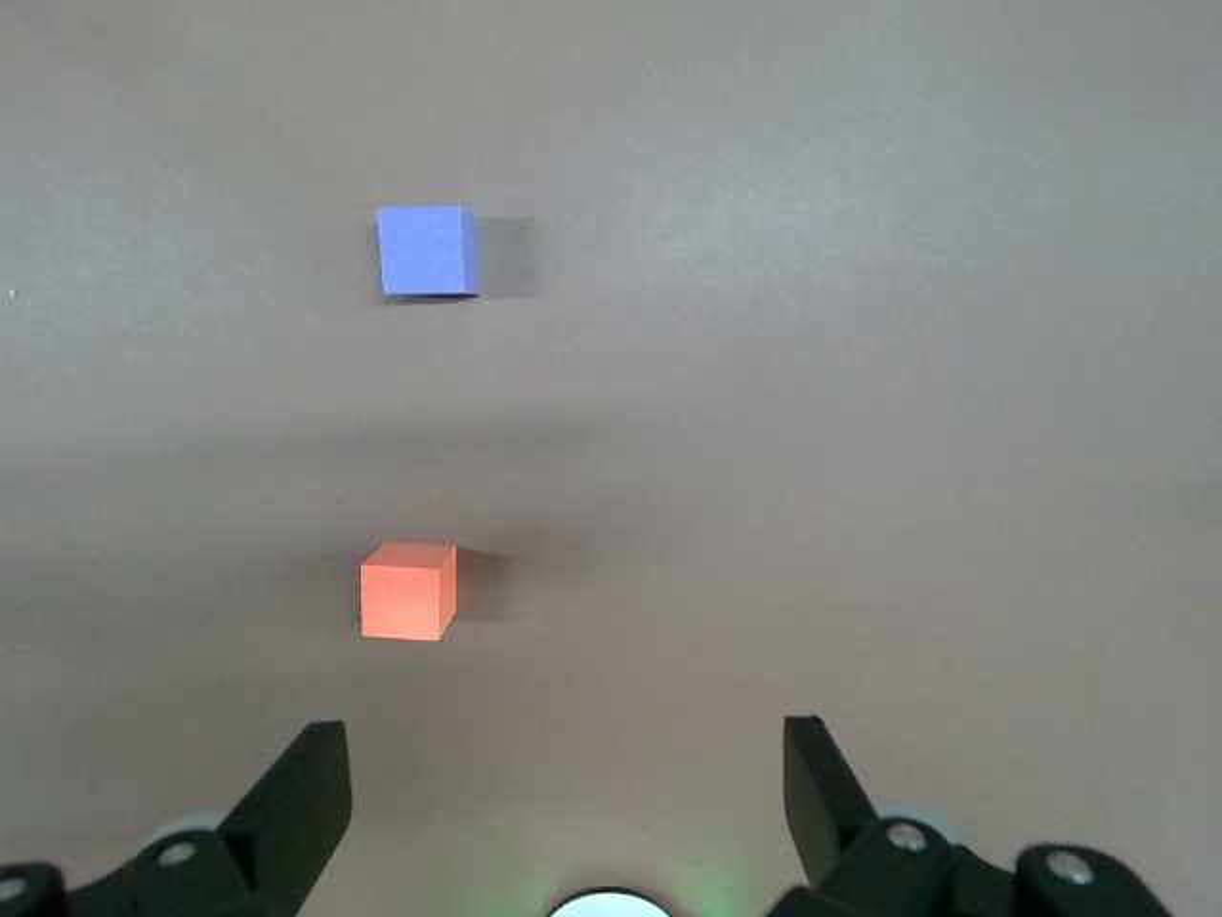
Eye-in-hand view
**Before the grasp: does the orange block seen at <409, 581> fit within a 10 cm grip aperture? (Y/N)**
Y

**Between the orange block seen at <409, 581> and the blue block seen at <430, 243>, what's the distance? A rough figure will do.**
26 cm

